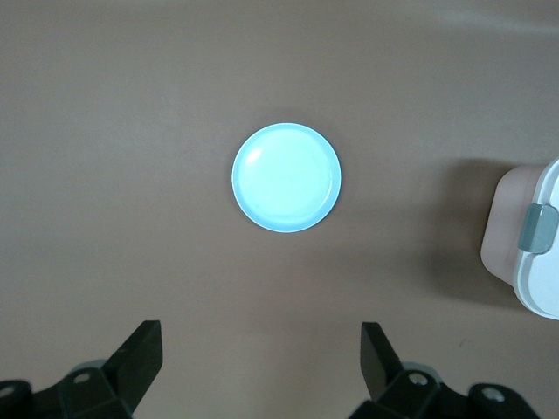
How far laterally do the gripper fingers have to travel to be aligned with the light blue plate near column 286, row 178? In cm, please.
right: 1.6 cm
From the fingertips, how far forward (along the gripper axis) is the light blue plate? In cm, please.
43.4 cm
How much up or down, in end-effector terms, separates the jaws' aim from the light blue plate? In cm, please.
up: 8.5 cm
